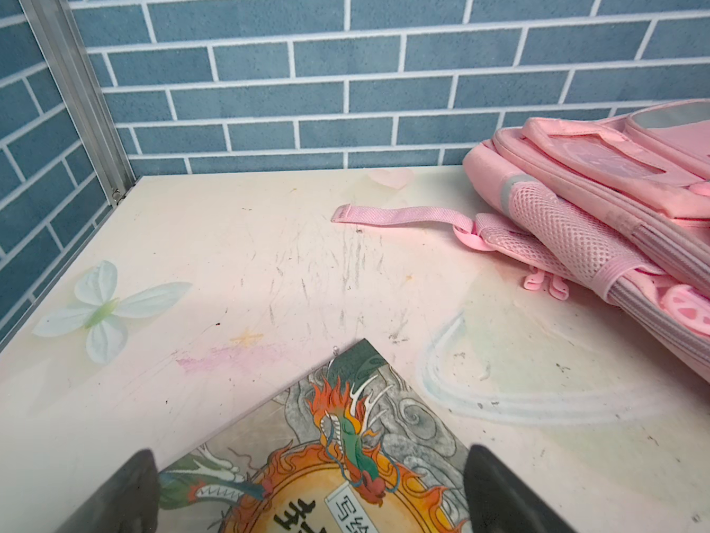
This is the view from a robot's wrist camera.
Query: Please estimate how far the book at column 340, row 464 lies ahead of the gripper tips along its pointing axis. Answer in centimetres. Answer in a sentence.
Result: The gripper's remaining advance to be level with the book at column 340, row 464 is 6.2 centimetres.
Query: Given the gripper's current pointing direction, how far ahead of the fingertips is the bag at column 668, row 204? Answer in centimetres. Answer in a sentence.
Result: For the fingertips to be even with the bag at column 668, row 204, the arm must advance 16.4 centimetres.
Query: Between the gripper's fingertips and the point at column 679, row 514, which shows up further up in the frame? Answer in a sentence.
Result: The gripper's fingertips are further up in the frame.
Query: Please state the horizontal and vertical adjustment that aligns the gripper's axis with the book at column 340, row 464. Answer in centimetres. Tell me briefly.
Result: Shift 1.9 centimetres right and 9.0 centimetres down.
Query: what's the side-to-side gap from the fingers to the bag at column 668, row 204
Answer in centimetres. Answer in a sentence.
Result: The lateral shift required before the jaws line up with the bag at column 668, row 204 is 24.6 centimetres right.
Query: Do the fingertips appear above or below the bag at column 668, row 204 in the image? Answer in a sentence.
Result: In the image, the fingertips are below the bag at column 668, row 204.
